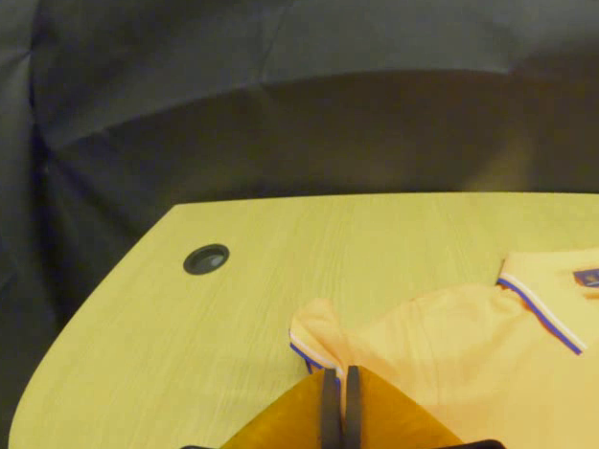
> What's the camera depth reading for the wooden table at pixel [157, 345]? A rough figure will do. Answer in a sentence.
That's 227 mm.
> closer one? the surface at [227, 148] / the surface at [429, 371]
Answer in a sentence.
It's the surface at [429, 371].
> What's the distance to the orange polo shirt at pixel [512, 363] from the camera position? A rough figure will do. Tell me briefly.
154 mm from the camera.
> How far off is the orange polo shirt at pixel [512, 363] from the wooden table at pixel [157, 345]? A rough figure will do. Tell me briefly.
Straight line: 282 mm.
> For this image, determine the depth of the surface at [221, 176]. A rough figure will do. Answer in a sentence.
It's 479 mm away.
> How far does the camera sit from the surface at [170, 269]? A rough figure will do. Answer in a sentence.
I'd estimate 323 mm.
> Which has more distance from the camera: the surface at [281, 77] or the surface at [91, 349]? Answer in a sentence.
The surface at [281, 77] is further.
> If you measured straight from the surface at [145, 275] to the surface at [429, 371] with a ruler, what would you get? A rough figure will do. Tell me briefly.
Estimated: 308 mm.
